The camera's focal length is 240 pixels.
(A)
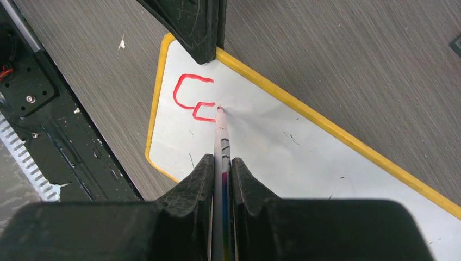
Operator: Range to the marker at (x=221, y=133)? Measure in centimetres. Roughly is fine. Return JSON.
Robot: {"value_cm": 15}
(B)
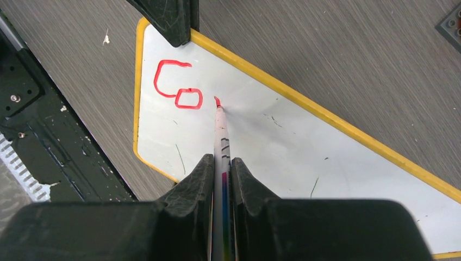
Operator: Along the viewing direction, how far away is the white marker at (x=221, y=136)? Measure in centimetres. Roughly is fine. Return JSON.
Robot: {"value_cm": 15}
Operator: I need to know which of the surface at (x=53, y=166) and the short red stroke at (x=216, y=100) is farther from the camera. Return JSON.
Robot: {"value": "surface at (x=53, y=166)"}
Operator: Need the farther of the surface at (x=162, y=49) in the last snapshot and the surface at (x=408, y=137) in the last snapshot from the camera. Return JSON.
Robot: {"value": "surface at (x=408, y=137) in the last snapshot"}
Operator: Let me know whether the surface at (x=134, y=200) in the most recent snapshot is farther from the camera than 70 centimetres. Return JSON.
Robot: {"value": false}
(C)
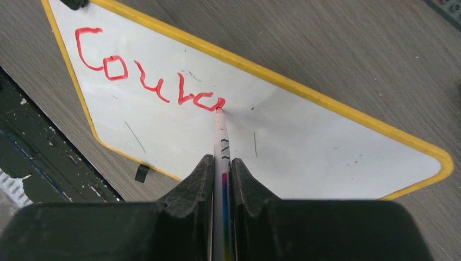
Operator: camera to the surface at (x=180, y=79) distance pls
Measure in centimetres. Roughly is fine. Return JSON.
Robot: {"value_cm": 17}
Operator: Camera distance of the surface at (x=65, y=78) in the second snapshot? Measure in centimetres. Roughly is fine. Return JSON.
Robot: {"value_cm": 34}
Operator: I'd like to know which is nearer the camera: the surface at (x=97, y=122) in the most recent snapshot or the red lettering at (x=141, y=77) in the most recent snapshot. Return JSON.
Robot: {"value": "red lettering at (x=141, y=77) in the most recent snapshot"}
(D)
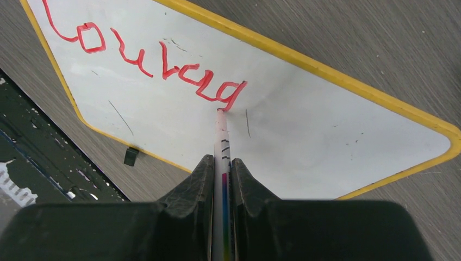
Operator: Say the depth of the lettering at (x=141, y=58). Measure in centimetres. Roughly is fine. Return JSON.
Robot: {"value_cm": 17}
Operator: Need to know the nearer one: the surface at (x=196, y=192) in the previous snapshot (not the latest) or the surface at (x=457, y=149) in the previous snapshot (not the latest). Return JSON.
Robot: {"value": "surface at (x=196, y=192) in the previous snapshot (not the latest)"}
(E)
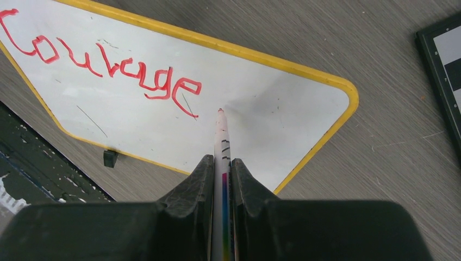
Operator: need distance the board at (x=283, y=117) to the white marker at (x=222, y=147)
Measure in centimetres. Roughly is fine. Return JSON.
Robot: {"value_cm": 7}
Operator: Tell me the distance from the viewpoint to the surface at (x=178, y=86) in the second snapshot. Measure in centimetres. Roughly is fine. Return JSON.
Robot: {"value_cm": 19}
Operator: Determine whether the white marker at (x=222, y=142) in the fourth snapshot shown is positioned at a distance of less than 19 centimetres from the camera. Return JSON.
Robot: {"value": true}
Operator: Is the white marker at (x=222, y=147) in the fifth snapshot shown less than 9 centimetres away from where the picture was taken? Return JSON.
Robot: {"value": false}
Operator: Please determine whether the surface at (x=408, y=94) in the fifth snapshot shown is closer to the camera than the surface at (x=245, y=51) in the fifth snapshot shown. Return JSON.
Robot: {"value": false}
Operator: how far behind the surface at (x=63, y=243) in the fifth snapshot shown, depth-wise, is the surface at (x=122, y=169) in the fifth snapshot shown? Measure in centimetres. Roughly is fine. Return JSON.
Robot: {"value_cm": 32}
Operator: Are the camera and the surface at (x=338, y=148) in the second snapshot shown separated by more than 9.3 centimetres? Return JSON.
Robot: {"value": true}
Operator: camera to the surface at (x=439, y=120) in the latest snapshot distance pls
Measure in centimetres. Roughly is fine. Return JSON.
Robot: {"value_cm": 32}
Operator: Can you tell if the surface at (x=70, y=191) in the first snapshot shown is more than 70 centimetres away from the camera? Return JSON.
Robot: {"value": false}
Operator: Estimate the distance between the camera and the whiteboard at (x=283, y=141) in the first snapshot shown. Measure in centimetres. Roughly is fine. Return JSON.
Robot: {"value_cm": 18}
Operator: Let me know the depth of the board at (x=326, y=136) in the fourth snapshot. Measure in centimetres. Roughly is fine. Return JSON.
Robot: {"value_cm": 17}
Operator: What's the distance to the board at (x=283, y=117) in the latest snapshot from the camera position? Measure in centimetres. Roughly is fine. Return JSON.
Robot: {"value_cm": 19}
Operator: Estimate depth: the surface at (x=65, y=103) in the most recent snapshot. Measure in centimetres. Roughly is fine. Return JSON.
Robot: {"value_cm": 26}
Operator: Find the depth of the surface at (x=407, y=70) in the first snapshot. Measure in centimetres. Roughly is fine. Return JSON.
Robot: {"value_cm": 32}
